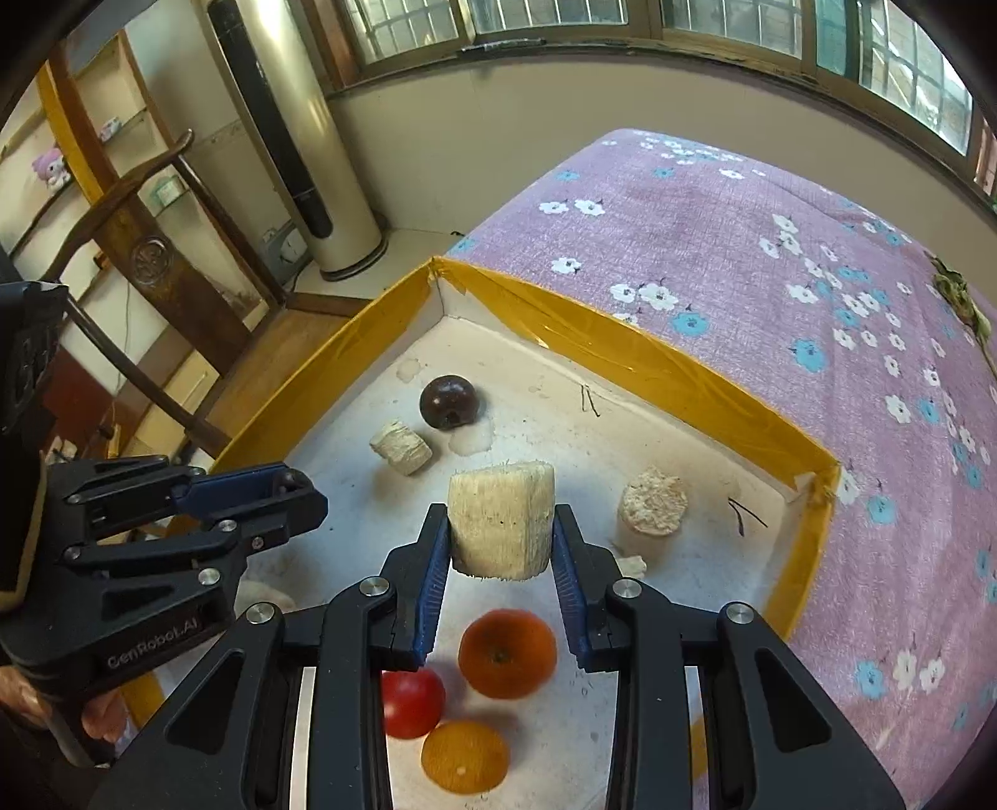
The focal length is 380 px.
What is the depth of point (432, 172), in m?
1.381
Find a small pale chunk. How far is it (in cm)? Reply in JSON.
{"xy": [400, 446], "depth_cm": 16.3}
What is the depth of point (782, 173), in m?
0.304
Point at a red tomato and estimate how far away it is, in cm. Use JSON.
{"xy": [414, 703], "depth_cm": 10.5}
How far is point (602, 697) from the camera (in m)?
0.116
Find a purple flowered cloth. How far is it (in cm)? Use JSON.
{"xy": [748, 237], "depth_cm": 23.7}
